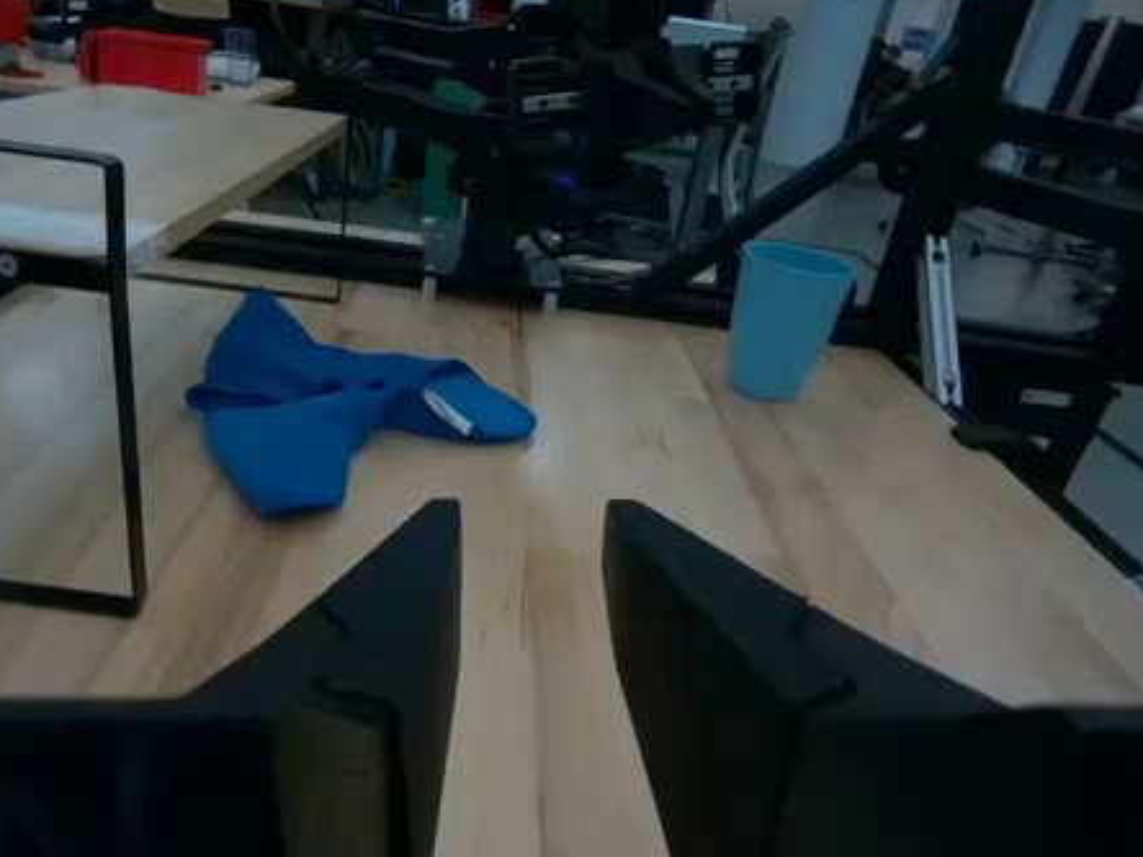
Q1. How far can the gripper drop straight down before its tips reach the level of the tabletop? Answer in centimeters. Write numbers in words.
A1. eighteen centimetres

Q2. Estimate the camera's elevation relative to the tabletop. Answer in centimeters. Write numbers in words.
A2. twenty-five centimetres

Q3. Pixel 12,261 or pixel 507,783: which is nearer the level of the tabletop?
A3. pixel 507,783

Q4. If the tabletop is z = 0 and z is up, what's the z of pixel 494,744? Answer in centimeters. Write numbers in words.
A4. zero centimetres

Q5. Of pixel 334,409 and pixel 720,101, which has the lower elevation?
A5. pixel 334,409

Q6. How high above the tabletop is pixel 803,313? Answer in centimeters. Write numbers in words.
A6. seven centimetres

